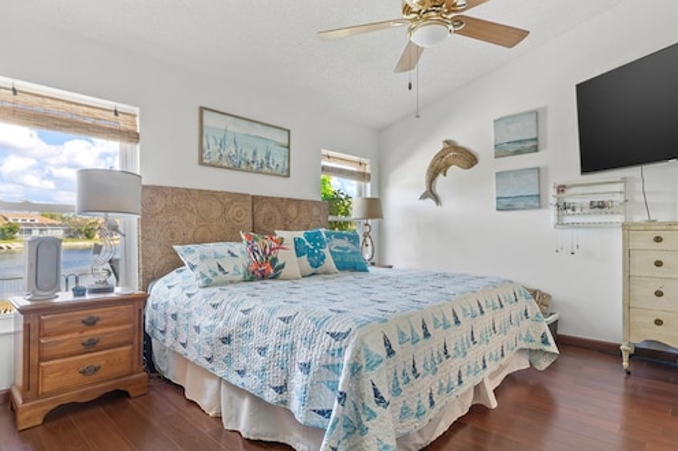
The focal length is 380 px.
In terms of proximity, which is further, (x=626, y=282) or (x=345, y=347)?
(x=626, y=282)

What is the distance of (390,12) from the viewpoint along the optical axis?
114 inches

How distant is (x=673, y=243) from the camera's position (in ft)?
8.86

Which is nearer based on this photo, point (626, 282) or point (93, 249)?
point (93, 249)

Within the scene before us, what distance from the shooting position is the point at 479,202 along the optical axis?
4218 millimetres

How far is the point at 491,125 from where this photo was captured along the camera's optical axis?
13.5ft

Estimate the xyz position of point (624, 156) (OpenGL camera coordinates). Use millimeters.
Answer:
(2228, 540, -3091)

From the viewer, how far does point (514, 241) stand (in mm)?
3960

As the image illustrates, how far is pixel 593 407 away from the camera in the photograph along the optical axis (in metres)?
2.30

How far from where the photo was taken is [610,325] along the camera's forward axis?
3.38 meters

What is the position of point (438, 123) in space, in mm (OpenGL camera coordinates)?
(1157, 1198, -4560)

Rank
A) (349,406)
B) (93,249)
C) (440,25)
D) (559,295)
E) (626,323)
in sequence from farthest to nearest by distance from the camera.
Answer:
(559,295) → (626,323) → (93,249) → (440,25) → (349,406)

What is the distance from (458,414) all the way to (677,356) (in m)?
2.20

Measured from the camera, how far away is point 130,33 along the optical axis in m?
2.68

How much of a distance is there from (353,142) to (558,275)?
8.78 feet

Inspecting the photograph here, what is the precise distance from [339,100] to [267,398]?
3293 mm

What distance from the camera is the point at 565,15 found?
3.35m

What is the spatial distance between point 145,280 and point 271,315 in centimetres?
152

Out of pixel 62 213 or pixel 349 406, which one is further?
pixel 62 213

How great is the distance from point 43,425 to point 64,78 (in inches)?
85.2

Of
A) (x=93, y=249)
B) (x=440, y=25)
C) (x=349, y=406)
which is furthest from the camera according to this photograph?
(x=93, y=249)

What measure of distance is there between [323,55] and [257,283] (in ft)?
6.89

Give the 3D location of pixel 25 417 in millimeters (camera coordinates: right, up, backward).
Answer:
(-1624, -993, -1909)
